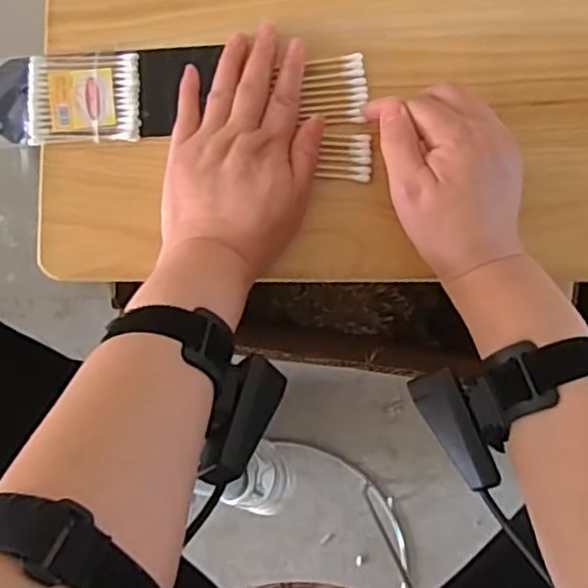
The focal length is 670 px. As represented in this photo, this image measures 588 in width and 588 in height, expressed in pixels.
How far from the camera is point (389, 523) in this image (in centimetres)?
95.7

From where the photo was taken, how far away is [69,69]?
42.4 cm

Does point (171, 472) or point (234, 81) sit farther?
point (234, 81)

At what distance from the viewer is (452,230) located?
1.264 feet

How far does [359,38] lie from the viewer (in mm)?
443

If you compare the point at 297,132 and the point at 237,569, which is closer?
the point at 297,132

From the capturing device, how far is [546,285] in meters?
0.39

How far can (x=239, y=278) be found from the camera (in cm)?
38.4

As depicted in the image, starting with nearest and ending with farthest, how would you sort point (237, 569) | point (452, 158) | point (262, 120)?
1. point (452, 158)
2. point (262, 120)
3. point (237, 569)

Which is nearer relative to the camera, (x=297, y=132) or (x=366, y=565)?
(x=297, y=132)

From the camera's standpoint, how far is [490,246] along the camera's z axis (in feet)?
1.28

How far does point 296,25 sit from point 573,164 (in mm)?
207

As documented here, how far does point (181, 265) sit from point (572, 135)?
0.28 m

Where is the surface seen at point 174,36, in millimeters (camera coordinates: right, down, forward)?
(-82, -176, 438)

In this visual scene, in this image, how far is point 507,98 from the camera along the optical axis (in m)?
0.45

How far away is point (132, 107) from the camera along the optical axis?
1.409 feet

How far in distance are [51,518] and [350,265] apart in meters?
0.26

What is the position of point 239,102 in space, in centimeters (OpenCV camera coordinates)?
(-3.5, -12.3, 41.7)

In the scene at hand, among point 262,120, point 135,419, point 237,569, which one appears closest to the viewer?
point 135,419

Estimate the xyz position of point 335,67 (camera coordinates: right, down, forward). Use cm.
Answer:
(2.7, -15.3, 44.2)

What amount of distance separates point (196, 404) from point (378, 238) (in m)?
0.18

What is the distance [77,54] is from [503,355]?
32.8cm

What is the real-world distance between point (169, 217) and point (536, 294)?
22.2 centimetres
